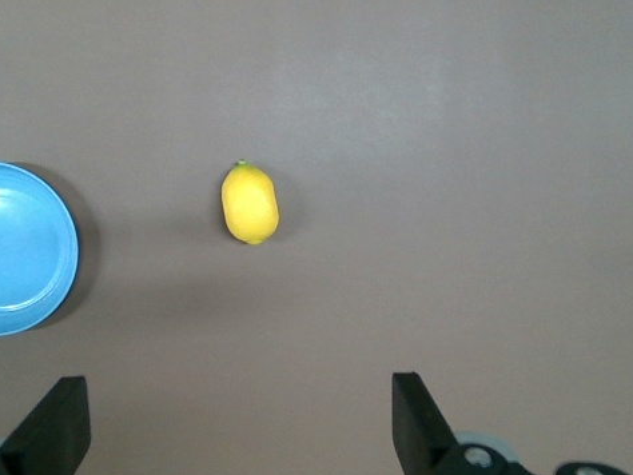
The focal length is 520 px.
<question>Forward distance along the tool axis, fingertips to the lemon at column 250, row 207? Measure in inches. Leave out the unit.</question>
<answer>15.1</answer>
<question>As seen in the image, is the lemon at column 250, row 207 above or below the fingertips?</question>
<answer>above</answer>
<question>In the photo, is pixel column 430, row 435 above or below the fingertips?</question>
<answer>below</answer>
